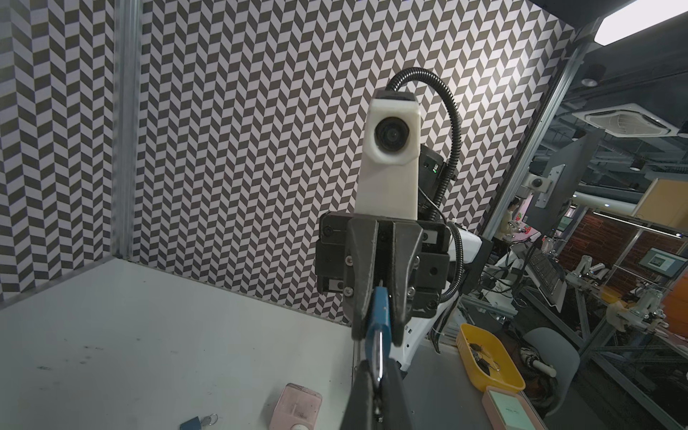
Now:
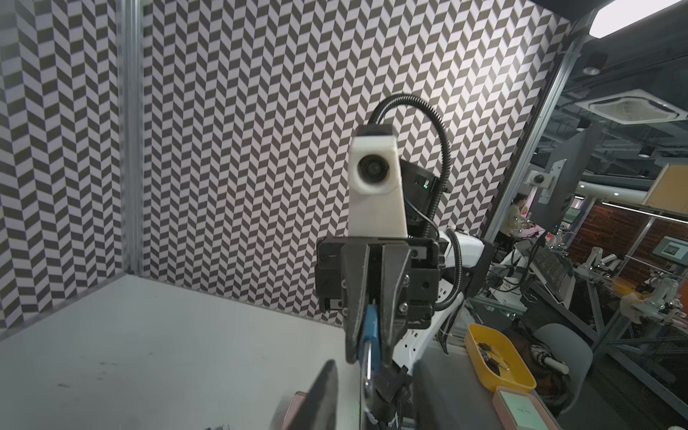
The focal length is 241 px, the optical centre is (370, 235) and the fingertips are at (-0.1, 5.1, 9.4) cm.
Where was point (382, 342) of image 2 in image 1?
[395, 318]
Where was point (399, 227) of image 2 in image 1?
[409, 207]
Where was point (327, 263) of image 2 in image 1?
[331, 238]
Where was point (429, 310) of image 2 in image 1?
[436, 297]
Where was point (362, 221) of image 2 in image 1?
[370, 197]
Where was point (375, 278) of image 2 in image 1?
[382, 257]
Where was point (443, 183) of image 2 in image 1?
[451, 169]
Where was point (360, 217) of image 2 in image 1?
[369, 193]
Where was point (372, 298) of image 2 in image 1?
[379, 279]
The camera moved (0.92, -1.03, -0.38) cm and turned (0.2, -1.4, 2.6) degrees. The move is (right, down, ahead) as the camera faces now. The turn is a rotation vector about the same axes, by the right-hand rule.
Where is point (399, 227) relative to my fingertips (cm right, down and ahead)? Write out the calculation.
Match in image 1: (409, 207)
Lens distortion: small, but non-square pixels can throw off triangulation
Depth: about 19.0 cm
Right of the camera = (x - centre x) * depth / focal length = (399 - 370) * 19.0 / 241 = 2.3 cm
Down from the camera = (y - centre y) * depth / focal length = (227 - 235) * 19.0 / 241 = -0.6 cm
Offset = (right, down, depth) - fingertips = (2.3, -0.6, 19.0) - (-0.1, 5.1, 9.4) = (2.4, -5.7, 9.6) cm
Between the fingers? no
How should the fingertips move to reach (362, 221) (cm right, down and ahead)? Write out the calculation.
Match in image 1: (370, 197)
Lens distortion: small, but non-square pixels can throw off triangulation
Depth: about 19.0 cm
Right of the camera = (x - centre x) * depth / focal length = (362 - 370) * 19.0 / 241 = -0.6 cm
Down from the camera = (y - centre y) * depth / focal length = (221 - 235) * 19.0 / 241 = -1.1 cm
Offset = (right, down, depth) - fingertips = (-0.6, -1.1, 19.0) - (-0.1, 5.1, 9.4) = (-0.5, -6.2, 9.6) cm
Between the fingers? no
